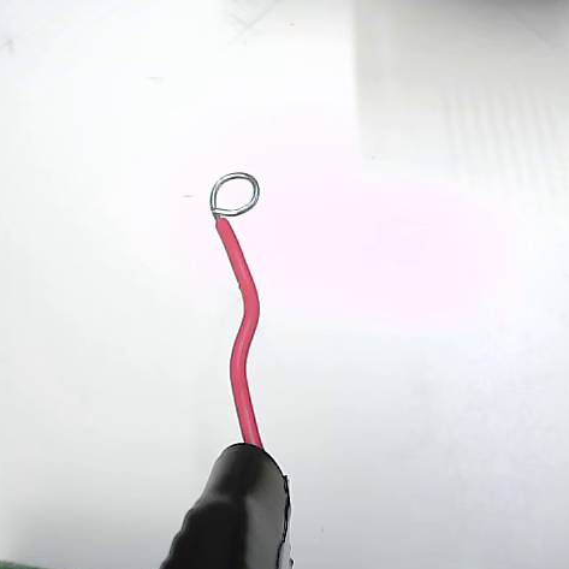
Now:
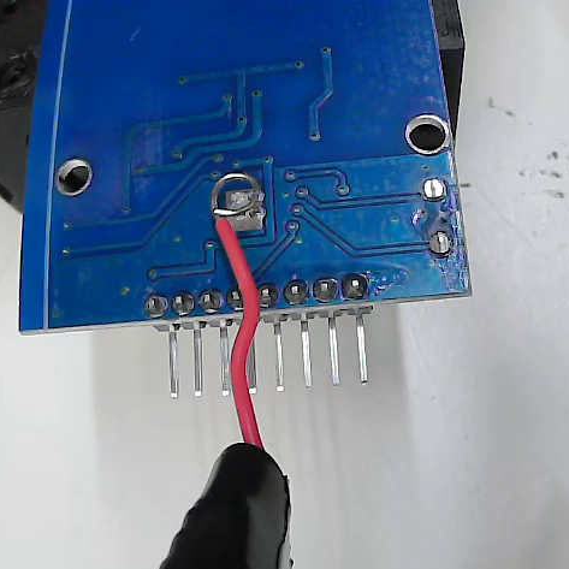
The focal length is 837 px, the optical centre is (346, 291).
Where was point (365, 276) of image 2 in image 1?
out of view
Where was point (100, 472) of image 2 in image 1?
[365, 134]
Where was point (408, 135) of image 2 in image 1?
out of view
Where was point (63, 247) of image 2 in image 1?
out of view
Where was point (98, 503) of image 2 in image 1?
[360, 155]
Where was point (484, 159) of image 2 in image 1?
out of view
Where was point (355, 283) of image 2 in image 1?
out of view
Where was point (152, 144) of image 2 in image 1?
out of view
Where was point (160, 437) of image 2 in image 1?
[419, 113]
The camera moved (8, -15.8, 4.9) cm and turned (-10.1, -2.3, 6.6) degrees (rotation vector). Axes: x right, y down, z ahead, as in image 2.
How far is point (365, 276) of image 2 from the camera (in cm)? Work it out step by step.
Same point in image 1: out of view, so can't triangulate
Depth ≈ 14.9 cm
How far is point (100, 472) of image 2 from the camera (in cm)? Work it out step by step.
Same point in image 1: (365, 134)
Lens distortion: too large to triangulate
Depth ≈ 22.5 cm
